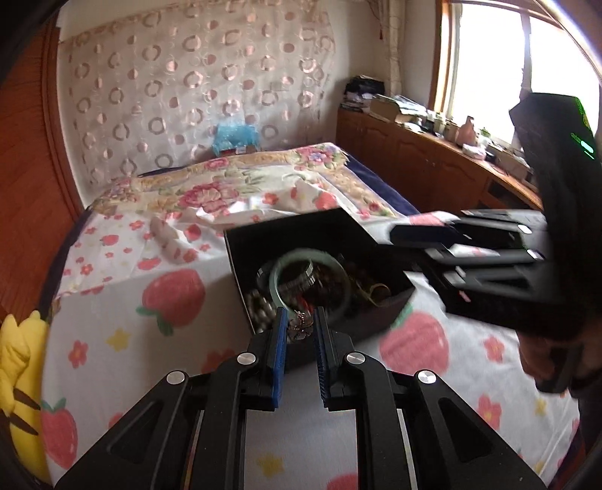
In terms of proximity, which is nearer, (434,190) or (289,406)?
(289,406)

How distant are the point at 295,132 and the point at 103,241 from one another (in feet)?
5.746

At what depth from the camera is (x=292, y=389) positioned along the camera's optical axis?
0.517 feet

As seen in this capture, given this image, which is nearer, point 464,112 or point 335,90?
point 464,112

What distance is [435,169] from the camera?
3.895 feet

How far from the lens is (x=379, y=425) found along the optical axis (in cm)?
4.4

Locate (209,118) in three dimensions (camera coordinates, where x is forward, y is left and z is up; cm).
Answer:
(151.6, 73.2, 110.5)

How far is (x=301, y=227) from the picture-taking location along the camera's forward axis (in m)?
0.234

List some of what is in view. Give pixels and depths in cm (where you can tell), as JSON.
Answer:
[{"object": "black open box", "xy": [286, 230], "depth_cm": 22.9}, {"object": "pale green jade bangle", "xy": [273, 283]}, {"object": "wooden cabinet", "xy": [433, 158], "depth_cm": 117.7}, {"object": "yellow plush toy", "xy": [19, 358]}]

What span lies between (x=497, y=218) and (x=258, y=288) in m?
0.215

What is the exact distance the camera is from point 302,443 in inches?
4.93

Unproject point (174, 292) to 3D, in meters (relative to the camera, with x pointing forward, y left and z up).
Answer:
(0.218, 0.133, -0.038)

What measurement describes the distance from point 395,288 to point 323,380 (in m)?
0.136

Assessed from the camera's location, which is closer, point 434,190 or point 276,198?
point 276,198

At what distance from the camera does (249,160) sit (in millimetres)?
1157

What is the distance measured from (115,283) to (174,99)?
5.816 ft

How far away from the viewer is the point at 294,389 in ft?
0.516

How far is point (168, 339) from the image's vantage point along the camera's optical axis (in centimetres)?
17.8
